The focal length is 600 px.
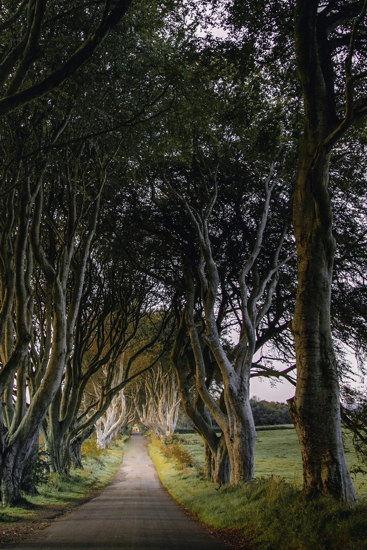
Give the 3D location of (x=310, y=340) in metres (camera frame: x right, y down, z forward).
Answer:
(2.20, 1.08, 11.10)

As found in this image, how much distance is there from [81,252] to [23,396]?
5449mm

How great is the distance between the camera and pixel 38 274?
77.3ft

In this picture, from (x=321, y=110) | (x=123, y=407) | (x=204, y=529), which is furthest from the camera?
(x=123, y=407)

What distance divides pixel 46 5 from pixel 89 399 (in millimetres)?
44853

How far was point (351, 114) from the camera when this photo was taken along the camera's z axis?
409 inches

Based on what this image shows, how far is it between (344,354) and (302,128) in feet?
26.1

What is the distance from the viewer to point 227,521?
14039 millimetres

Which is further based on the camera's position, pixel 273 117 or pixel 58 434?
pixel 58 434

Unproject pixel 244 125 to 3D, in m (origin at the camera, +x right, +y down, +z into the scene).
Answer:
(1.44, -3.62, 14.24)

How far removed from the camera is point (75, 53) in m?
10.2

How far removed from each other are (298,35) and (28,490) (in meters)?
16.5

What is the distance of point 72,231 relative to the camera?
17.6 m

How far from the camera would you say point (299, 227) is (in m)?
11.7

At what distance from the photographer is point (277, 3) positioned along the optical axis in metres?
12.9

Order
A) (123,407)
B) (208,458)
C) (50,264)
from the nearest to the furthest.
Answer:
(50,264) → (208,458) → (123,407)

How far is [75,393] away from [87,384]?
26.3 ft

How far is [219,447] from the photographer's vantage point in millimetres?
21973

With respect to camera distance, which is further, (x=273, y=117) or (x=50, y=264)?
(x=50, y=264)

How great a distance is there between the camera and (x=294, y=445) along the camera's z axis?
190ft

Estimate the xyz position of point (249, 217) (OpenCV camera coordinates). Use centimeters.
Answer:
(219, -201, 2055)

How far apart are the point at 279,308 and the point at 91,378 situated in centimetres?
2520

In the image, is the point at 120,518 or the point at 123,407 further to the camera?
the point at 123,407
